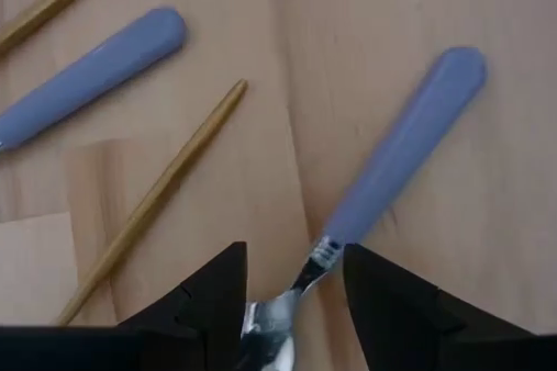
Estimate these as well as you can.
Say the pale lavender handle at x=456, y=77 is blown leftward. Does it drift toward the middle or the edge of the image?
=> the middle
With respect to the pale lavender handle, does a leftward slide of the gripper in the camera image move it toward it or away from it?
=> away from it
